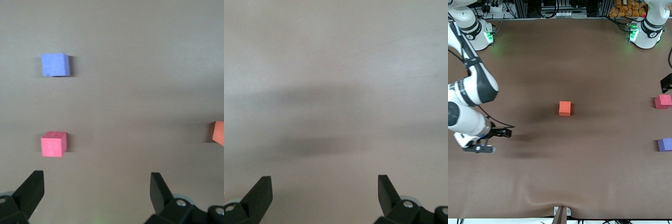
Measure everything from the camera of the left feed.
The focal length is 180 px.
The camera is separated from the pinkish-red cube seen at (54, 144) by 52.9cm.
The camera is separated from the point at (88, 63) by 53.9cm.
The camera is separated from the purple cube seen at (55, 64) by 48.2cm.
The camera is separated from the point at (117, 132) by 58.3cm.
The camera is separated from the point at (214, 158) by 60.3cm.
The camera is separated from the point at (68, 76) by 54.6cm.
